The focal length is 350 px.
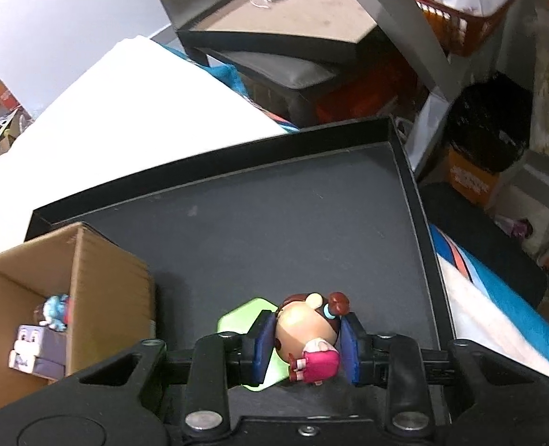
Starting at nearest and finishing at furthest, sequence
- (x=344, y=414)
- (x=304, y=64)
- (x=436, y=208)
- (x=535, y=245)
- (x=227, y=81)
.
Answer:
(x=344, y=414)
(x=304, y=64)
(x=227, y=81)
(x=436, y=208)
(x=535, y=245)

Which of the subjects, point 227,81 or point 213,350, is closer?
point 213,350

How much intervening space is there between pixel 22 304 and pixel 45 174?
255 millimetres

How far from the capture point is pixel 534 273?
17.58 inches

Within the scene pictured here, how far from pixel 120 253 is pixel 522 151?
63.5 cm

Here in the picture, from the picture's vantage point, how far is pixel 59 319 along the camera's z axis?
0.285 m

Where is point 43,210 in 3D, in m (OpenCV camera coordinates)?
(-0.284, -0.018, 0.364)

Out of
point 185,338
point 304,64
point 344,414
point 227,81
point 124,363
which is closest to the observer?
point 124,363

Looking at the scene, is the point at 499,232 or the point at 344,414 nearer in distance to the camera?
the point at 344,414

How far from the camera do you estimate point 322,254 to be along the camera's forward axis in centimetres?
27.5

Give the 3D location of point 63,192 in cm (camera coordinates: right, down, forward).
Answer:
(-29.2, -4.4, 42.2)

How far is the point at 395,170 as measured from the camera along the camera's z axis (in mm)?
291

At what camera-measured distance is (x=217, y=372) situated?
77 mm

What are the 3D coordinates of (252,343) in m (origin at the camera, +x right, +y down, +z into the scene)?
(-0.008, 0.038, 0.107)

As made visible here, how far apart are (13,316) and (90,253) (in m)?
0.159

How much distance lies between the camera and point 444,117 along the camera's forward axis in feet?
1.789

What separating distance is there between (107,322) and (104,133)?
338mm

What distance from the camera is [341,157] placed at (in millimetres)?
311

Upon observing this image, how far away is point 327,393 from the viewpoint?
227 millimetres

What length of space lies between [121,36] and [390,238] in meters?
1.633

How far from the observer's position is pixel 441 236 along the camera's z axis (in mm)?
267

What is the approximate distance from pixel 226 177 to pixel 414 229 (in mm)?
180

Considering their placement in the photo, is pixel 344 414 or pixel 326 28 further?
pixel 326 28
